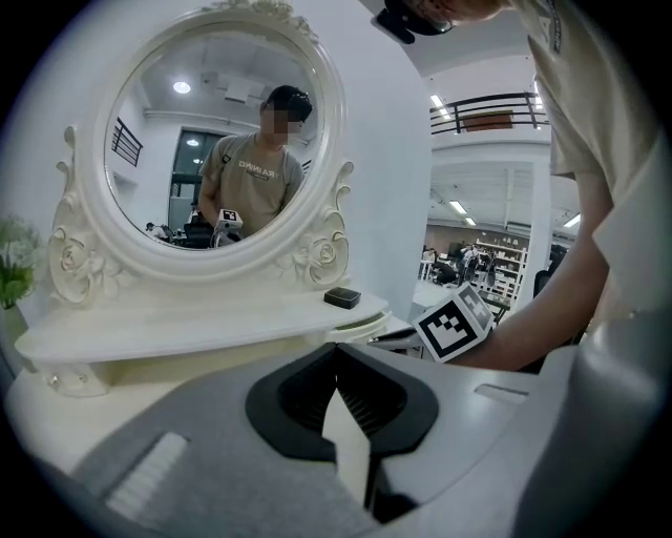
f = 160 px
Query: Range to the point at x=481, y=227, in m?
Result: Maybe 3.558 meters.
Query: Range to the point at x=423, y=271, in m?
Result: Maybe 4.770 meters.
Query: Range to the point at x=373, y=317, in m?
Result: Maybe 0.331 meters.
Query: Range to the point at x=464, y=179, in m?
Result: Maybe 2.389 meters.
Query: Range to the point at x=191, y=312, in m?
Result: Maybe 0.215 meters.
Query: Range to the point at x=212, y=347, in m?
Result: Maybe 0.158 meters.
